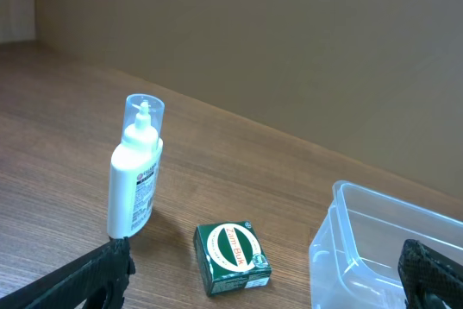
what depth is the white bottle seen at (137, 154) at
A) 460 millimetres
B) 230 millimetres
B
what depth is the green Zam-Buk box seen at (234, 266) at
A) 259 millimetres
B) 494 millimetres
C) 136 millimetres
A
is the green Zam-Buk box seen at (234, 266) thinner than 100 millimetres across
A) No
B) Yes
B
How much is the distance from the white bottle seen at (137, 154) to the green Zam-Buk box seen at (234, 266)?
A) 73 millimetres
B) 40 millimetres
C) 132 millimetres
C
